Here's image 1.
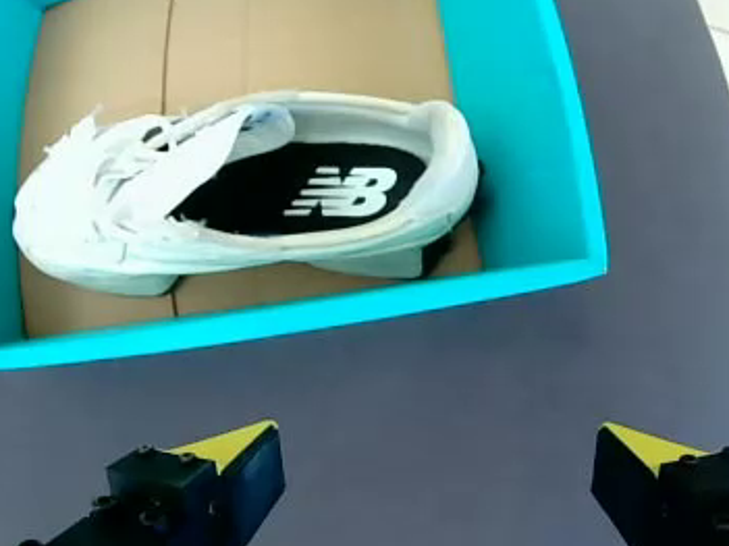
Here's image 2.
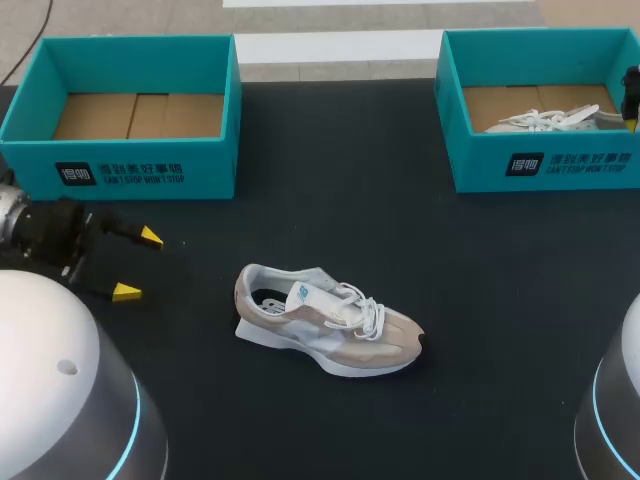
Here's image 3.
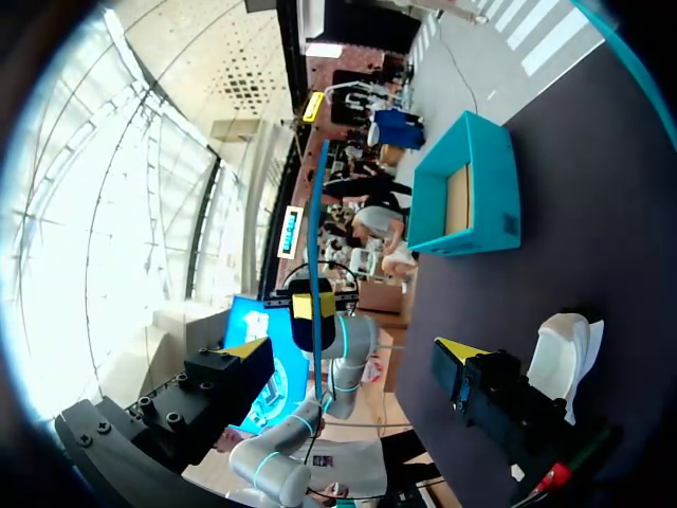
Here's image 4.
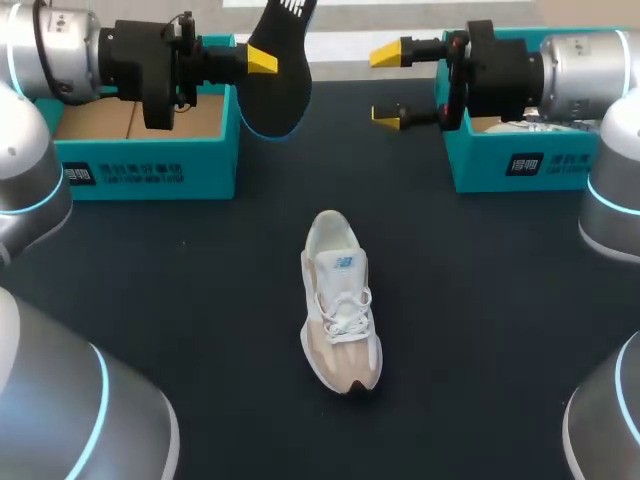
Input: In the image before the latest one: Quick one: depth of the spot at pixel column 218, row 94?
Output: about 3918mm
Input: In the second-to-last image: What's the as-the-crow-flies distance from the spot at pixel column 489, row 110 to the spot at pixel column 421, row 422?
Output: about 2297mm
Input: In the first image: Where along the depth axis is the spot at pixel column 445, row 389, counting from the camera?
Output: about 286mm
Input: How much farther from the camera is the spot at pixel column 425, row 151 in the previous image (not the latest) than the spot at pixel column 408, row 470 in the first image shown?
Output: 2733mm
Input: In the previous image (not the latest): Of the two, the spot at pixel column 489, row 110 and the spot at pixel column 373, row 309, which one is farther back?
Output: the spot at pixel column 373, row 309
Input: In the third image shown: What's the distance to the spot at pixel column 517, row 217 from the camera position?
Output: about 369mm
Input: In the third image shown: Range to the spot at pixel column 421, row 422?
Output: about 595mm
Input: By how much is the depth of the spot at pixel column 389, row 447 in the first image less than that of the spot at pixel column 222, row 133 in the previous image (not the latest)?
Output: 4549mm
